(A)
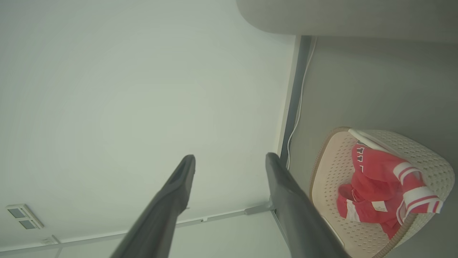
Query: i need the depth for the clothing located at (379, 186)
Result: approximately 39.3 centimeters
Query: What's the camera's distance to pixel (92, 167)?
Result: approximately 73.7 centimeters
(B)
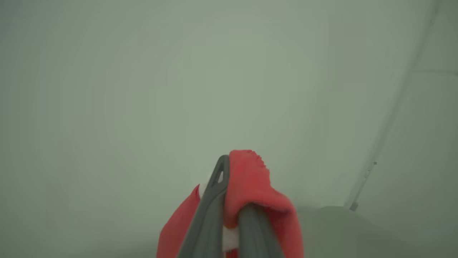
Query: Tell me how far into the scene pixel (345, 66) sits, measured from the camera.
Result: approximately 56.3 centimeters
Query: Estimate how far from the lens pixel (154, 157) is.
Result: approximately 41.1 centimeters
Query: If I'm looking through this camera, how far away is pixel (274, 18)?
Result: approximately 38.9 centimeters
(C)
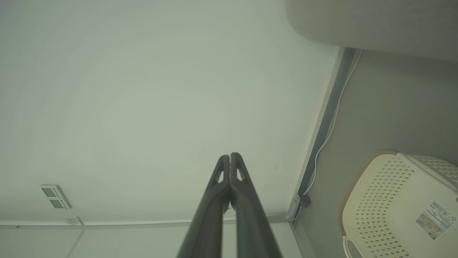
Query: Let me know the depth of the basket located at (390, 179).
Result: approximately 42.8 centimeters
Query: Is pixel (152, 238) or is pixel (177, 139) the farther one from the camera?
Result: pixel (152, 238)
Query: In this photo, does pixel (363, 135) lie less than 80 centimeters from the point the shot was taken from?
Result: yes
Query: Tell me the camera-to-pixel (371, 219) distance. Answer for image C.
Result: approximately 48.1 centimeters
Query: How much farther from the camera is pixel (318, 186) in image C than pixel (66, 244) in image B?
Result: 45.9 centimeters
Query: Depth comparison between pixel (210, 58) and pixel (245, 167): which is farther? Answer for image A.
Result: pixel (245, 167)
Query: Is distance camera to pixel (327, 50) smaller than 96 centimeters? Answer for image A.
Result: yes
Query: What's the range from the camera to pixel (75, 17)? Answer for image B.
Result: approximately 26.0 centimeters
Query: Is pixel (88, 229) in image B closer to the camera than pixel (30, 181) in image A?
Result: yes
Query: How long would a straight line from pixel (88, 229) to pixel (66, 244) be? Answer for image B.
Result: approximately 5.5 centimeters
